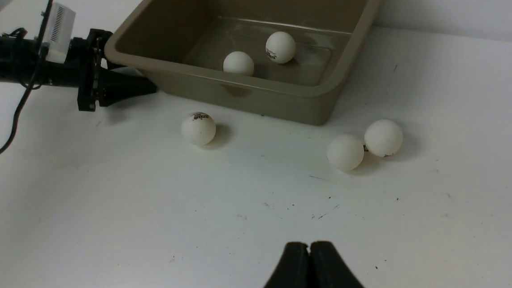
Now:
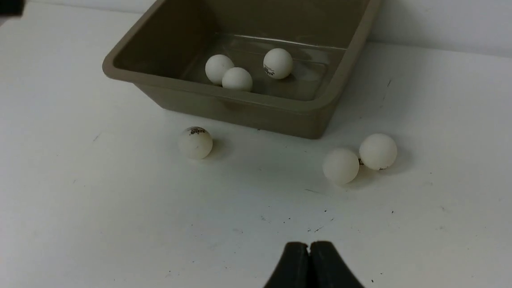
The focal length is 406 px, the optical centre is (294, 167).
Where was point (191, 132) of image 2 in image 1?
[194, 117]
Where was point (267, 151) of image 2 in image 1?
[271, 137]
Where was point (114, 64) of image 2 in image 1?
[117, 48]
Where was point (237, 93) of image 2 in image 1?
[239, 78]
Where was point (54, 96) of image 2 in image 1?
hidden
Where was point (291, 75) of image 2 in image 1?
[294, 59]
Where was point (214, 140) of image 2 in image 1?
[218, 125]
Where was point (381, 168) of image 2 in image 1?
[386, 155]
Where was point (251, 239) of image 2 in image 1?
[254, 225]
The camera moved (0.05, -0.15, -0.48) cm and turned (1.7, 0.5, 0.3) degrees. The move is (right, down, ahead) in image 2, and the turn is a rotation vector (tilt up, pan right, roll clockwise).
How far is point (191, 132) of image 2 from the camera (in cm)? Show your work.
Same point in image 1: (194, 117)
Lens distortion: small
Corrected for the turn = (194, 117) rotated by (-1.7, -0.5, -0.3) degrees = (190, 130)
Disparity in y = 130 - 132 = -2 px, too small to triangulate
Estimated depth: about 48.8 cm
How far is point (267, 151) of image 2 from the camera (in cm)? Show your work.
Same point in image 1: (271, 137)
Lens distortion: small
Corrected for the turn = (271, 137) rotated by (-1.7, -0.5, -0.3) degrees = (267, 149)
Disparity in y = 149 - 151 = -2 px, too small to triangulate
Estimated depth: about 49.9 cm
